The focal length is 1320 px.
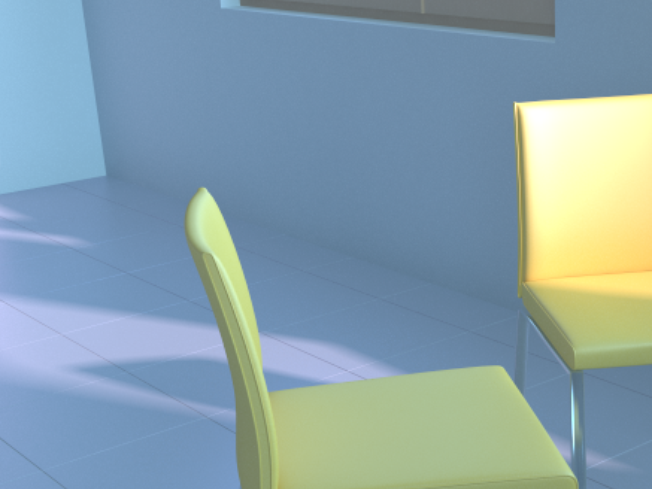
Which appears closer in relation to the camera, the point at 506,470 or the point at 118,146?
the point at 506,470

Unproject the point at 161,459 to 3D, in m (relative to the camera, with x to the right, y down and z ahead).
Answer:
(-0.33, 0.43, 2.70)

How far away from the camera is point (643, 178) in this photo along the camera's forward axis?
252cm

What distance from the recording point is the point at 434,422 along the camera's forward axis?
1.90 metres

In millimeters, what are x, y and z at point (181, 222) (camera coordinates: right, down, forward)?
(-488, -74, 4453)

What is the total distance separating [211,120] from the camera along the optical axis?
176 inches

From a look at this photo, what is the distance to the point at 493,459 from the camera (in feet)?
5.80

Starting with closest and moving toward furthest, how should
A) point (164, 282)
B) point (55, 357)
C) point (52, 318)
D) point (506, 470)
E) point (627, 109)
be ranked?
point (506, 470), point (627, 109), point (55, 357), point (52, 318), point (164, 282)

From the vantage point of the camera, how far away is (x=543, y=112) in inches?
98.3

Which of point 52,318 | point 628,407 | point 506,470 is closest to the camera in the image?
point 506,470

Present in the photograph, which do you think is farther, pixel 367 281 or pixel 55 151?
pixel 55 151

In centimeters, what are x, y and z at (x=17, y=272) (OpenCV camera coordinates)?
(-93, 8, 399)

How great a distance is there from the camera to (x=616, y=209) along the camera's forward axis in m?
2.52

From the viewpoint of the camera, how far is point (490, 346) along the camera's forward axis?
127 inches

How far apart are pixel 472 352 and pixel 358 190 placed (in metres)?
0.85

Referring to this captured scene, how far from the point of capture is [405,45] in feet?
11.8

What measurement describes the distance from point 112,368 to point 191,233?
1538 mm

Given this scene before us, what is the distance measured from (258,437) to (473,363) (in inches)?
59.4

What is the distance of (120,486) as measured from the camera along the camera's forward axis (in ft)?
8.50

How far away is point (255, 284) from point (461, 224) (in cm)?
63

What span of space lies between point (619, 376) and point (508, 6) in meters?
0.97

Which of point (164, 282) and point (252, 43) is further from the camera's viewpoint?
point (252, 43)

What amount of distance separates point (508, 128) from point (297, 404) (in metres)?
1.54
